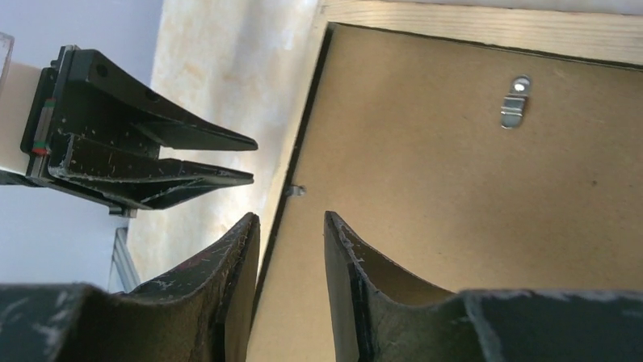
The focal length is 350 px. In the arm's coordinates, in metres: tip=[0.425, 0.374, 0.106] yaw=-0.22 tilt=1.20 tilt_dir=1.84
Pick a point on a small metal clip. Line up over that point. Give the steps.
Small metal clip: at (515, 98)
Where the gripper would land: (391, 215)
Gap right in the picture ≈ 0.066 m
Gap up in the picture ≈ 0.052 m
Picture right, in the arm's axes = (cos(yaw), sin(yaw)) = (cos(-0.22), sin(-0.22)) = (0.976, -0.218)
Picture up, in the arm's axes = (-sin(yaw), cos(yaw)) = (0.218, 0.976)
Move = gap right × picture right + gap up × picture up = 0.066 × (0.976, -0.218) + 0.052 × (0.218, 0.976) = (0.076, 0.036) m
New position = tip + move = (0.425, 0.374) + (0.076, 0.036) = (0.501, 0.410) m
Distance to move = √(0.076² + 0.036²) = 0.084 m
Lined up before the move (within 0.02 m)? 0.084 ≥ 0.02, so no
